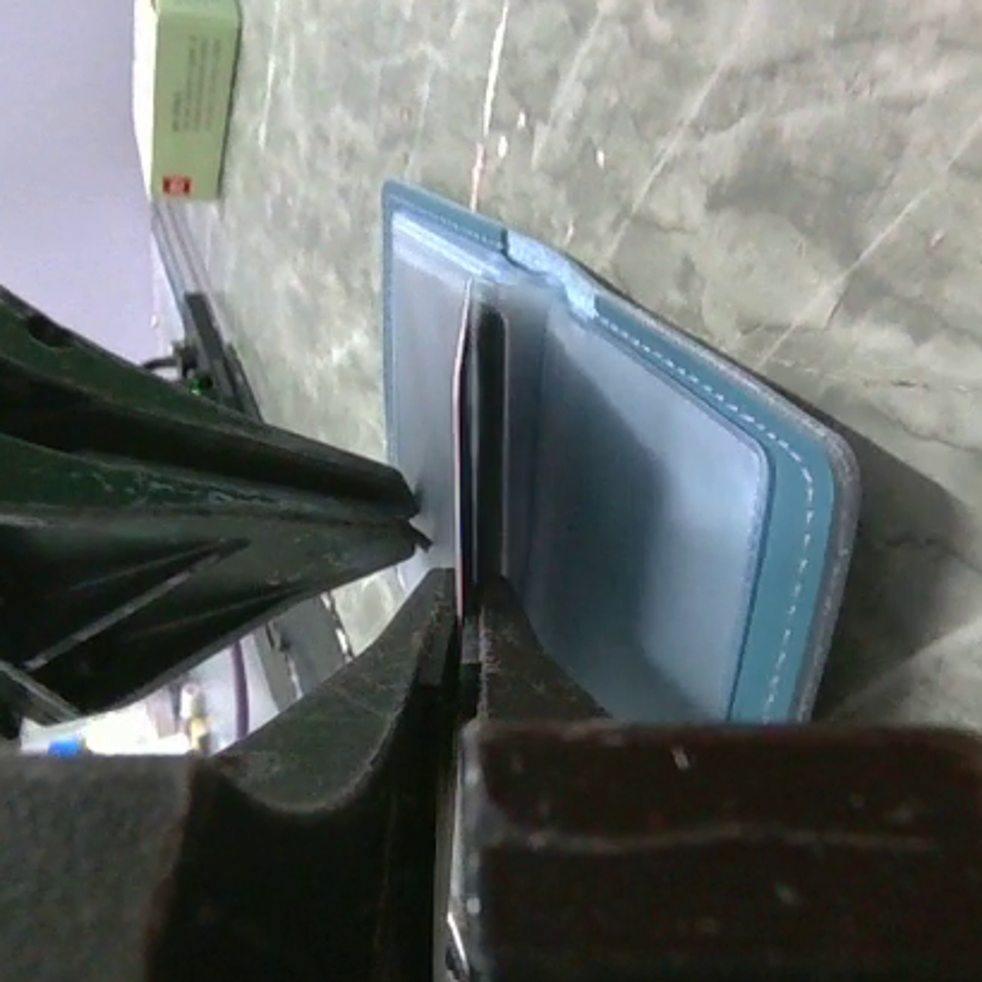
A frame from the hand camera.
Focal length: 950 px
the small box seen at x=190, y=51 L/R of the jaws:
left
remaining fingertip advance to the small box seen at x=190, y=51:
11 in
